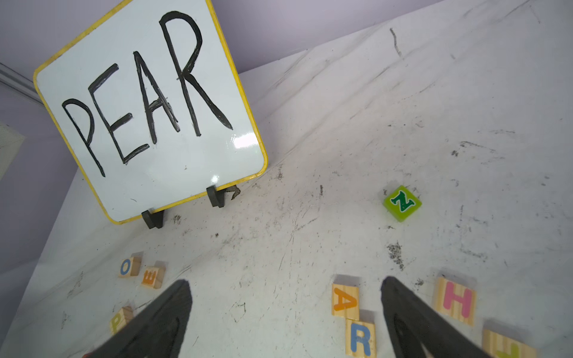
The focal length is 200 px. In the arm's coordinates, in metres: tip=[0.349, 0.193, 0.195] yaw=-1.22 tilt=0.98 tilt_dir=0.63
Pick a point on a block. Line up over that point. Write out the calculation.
Block: at (344, 302)
Going straight down, the gripper lands at: (336, 286)
Offset right in the picture ≈ 0.007 m
Offset up in the picture ≈ -0.014 m
Picture right, in the arm's axes = (cos(yaw), sin(yaw)) = (cos(-1.22), sin(-1.22)) = (0.344, -0.939)
Picture up, in the arm's axes = (-sin(yaw), cos(yaw)) = (0.939, 0.344)
Move = offset right · picture right + offset up · picture up = 0.007 · (0.344, -0.939) + (-0.014) · (0.939, 0.344) = (-0.011, -0.011) m
New position = tip + move = (0.349, 0.193) + (-0.011, -0.011) = (0.338, 0.182) m
Length of the move = √((-0.011)² + (-0.011)²) = 0.016 m
Lined up before moving (within 0.02 m)? 0.016 < 0.02, so yes
